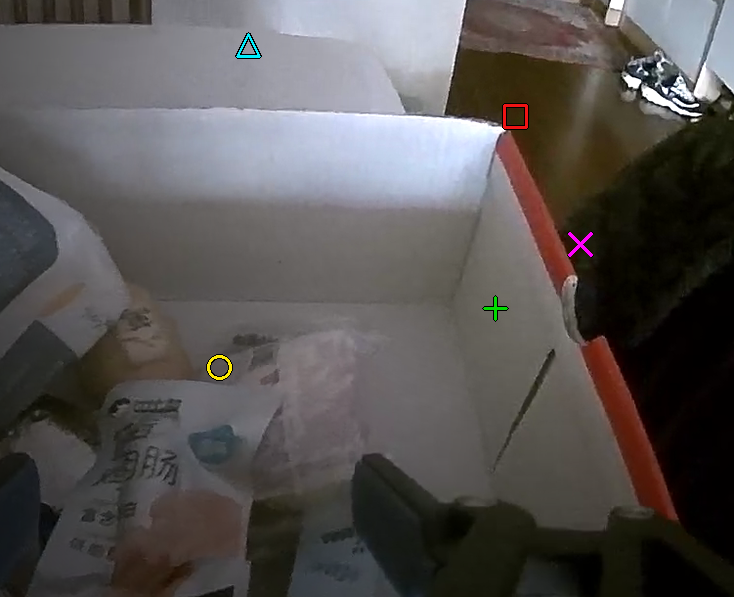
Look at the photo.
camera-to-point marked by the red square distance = 214.6 cm
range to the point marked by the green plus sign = 31.8 cm
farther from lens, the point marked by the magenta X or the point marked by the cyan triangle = The point marked by the magenta X
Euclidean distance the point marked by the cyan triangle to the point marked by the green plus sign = 36.1 cm
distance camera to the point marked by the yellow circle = 26.5 cm
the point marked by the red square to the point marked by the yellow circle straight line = 203.3 cm
